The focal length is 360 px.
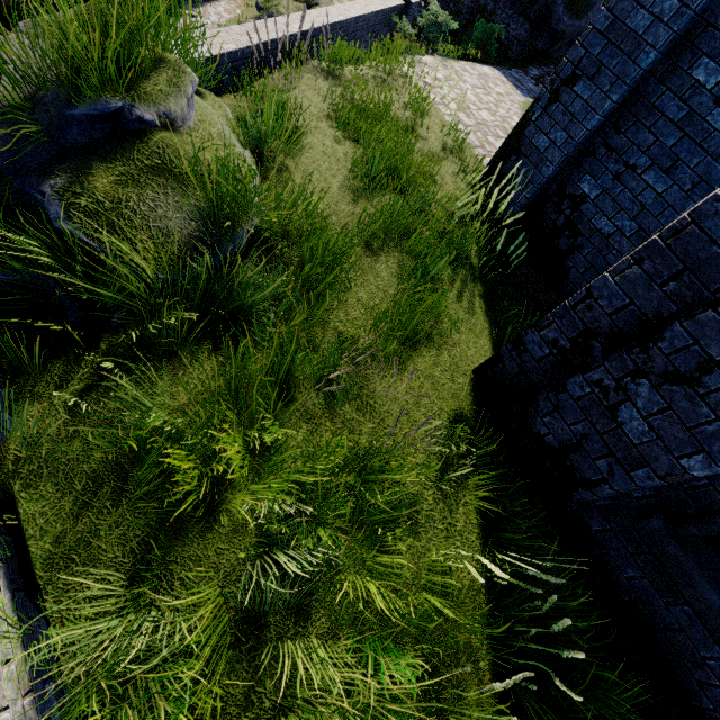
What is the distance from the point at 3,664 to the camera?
1.87 m

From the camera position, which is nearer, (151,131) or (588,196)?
(151,131)

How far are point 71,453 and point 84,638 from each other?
1071 mm

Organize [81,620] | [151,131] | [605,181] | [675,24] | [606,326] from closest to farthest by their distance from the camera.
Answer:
1. [81,620]
2. [606,326]
3. [151,131]
4. [675,24]
5. [605,181]

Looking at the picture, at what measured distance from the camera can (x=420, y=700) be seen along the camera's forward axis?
7.93 feet

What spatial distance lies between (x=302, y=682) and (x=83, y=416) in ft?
7.49

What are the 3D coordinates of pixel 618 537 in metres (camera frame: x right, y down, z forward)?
(2.35, 1.61, 3.28)

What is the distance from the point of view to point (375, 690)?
2090 millimetres

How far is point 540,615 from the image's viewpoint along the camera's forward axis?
115 inches

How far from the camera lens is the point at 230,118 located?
4.62 m

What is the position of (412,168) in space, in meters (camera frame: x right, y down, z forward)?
(0.81, -2.96, 5.56)

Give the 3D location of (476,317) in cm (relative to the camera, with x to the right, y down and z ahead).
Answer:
(152, -55, 470)

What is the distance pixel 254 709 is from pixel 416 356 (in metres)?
2.91

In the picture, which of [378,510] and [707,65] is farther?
[707,65]

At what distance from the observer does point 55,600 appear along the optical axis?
6.95ft

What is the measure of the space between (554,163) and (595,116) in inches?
27.2

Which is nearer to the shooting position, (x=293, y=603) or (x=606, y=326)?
(x=293, y=603)

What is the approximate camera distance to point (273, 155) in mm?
4645

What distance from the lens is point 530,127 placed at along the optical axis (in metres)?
5.49

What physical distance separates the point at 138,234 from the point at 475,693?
4.18m

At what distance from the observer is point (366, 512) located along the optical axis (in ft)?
9.11

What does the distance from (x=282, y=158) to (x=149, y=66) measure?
1706mm

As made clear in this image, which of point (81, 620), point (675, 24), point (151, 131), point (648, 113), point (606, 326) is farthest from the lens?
point (648, 113)
